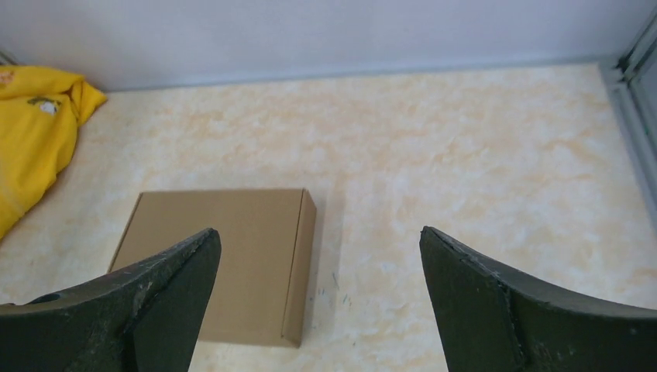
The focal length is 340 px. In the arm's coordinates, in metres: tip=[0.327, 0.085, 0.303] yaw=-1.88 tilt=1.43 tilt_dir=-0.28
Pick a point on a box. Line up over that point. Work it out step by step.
Box: pixel (261, 218)
Spot straight below the gripper: (373, 335)
Offset right in the picture ≈ -0.129 m
Offset up in the picture ≈ 0.133 m
Picture right, in the arm's axes = (cos(yaw), sin(yaw)) = (cos(-1.88), sin(-1.88)) = (-0.304, -0.953)
Picture up, in the arm's axes = (-sin(yaw), cos(yaw)) = (0.953, -0.304)
Move = offset right × picture right + offset up × picture up = -0.129 × (-0.304, -0.953) + 0.133 × (0.953, -0.304) = (0.166, 0.083) m
Target = tip + move = (0.327, 0.085) + (0.166, 0.083) = (0.493, 0.168) m
Distance to move = √(0.166² + 0.083²) = 0.186 m
Lined up before the move (within 0.02 m)? 0.186 ≥ 0.02, so no
